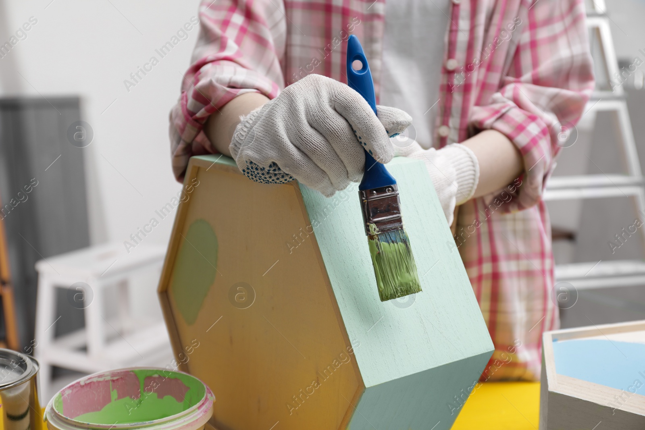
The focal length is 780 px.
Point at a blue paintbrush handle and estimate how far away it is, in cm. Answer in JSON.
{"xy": [367, 93], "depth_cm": 60.5}
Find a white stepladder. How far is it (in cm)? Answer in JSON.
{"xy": [100, 315], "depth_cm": 167.2}
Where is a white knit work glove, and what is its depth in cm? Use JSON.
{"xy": [314, 135], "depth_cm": 59.0}
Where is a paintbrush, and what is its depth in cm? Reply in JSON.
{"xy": [382, 203], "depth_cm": 60.4}
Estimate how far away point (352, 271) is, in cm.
62.0
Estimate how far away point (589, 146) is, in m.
1.964
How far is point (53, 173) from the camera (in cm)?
194.7
